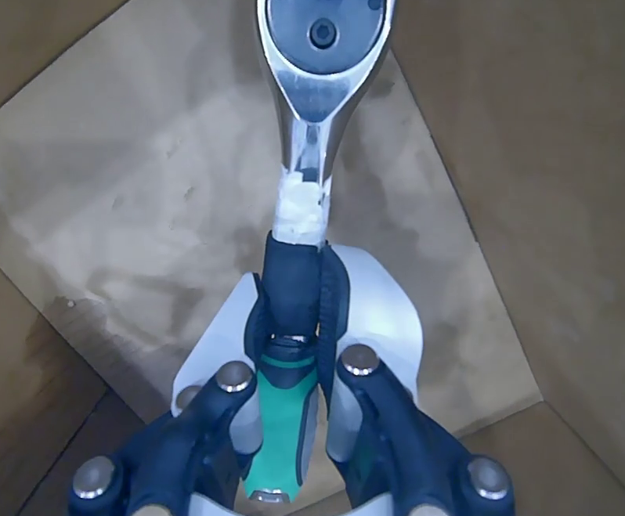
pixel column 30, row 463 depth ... 6.0 inches.
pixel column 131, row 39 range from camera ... 6.8 inches.
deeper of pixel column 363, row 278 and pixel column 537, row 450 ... Pixel column 537, row 450.
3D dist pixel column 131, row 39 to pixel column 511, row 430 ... 11.5 inches.
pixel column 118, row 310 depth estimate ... 8.4 inches.
